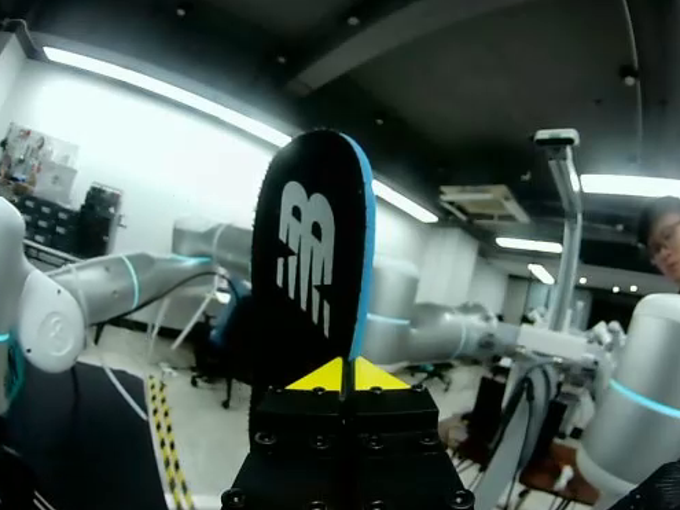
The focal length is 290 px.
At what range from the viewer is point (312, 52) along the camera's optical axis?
2.255 metres

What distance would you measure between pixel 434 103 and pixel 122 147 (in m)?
3.363

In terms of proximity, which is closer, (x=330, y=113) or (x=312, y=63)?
(x=312, y=63)

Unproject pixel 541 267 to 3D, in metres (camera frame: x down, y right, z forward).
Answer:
(0.271, 4.039, 4.805)

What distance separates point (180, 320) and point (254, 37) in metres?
3.153

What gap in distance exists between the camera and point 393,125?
345.0cm

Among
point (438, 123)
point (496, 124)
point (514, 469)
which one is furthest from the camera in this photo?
point (438, 123)

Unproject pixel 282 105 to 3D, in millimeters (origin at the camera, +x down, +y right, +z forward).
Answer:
(-1634, -647, 2835)

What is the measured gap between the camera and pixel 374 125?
3.488 meters

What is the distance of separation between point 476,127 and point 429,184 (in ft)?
4.542

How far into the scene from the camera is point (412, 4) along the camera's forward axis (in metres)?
1.273

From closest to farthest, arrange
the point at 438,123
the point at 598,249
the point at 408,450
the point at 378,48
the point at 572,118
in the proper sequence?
the point at 408,450 → the point at 378,48 → the point at 572,118 → the point at 438,123 → the point at 598,249

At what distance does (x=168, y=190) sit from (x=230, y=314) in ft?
5.168

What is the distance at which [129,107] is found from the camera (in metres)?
2.172

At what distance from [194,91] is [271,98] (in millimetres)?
869

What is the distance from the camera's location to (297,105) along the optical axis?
292.4cm

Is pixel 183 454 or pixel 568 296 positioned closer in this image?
pixel 568 296

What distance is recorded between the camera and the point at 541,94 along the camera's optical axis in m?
1.897

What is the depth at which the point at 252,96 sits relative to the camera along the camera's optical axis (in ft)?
8.667

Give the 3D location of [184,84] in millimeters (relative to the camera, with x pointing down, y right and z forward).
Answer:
(-1627, -1522, 2154)

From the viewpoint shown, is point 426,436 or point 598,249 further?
point 598,249

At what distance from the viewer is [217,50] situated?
2.303 m

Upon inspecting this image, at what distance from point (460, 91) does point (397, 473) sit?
3127 mm
